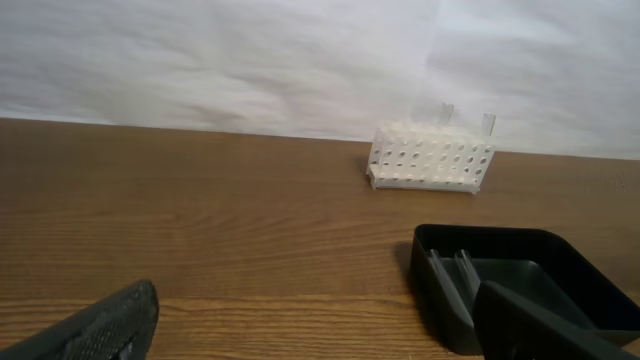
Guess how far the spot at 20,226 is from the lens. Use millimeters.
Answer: 346 millimeters
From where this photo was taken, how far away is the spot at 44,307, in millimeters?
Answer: 269 millimeters
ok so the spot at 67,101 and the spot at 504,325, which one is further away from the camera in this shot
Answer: The spot at 67,101
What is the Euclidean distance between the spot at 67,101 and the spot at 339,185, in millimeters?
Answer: 498 millimeters
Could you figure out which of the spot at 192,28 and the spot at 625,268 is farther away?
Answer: The spot at 192,28
